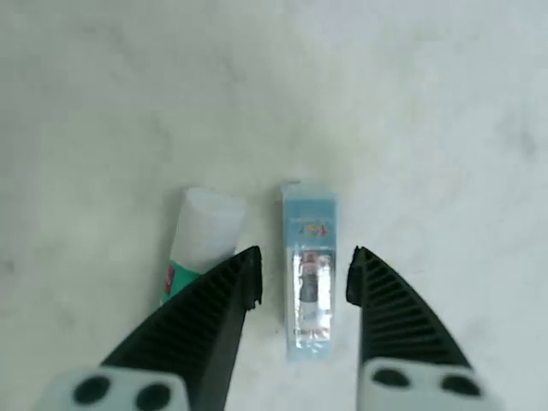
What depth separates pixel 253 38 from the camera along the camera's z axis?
119 mm

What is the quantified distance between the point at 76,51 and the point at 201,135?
45 mm

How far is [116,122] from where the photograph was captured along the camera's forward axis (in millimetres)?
125

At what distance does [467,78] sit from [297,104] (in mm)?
55

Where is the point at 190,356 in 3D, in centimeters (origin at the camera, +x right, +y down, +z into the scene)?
(-2.1, 3.4, 8.7)

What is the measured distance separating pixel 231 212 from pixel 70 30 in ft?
0.244

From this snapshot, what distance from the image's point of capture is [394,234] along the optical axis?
0.450ft

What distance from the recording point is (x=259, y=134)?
5.00 inches

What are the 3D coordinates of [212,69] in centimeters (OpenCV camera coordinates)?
(-2.2, -4.3, 12.1)

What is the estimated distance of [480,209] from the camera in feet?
0.445

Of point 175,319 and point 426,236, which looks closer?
point 175,319

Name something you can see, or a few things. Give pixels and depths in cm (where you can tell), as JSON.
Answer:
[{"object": "glue stick", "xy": [203, 230], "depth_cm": 12.3}, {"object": "small clear case", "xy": [309, 265]}]

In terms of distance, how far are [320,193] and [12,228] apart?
0.107m

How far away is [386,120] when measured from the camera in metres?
0.127

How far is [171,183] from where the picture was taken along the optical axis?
0.131 meters

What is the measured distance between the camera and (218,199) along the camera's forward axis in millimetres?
127
